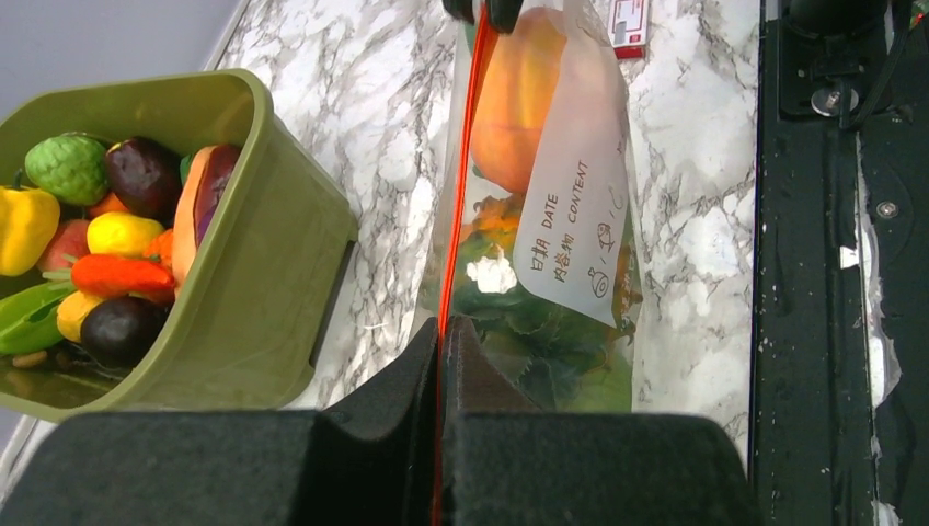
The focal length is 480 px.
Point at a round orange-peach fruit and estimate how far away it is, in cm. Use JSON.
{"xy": [526, 100], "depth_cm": 17.3}
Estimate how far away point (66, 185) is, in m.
0.480
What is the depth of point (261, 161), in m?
0.337
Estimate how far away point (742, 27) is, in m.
0.425
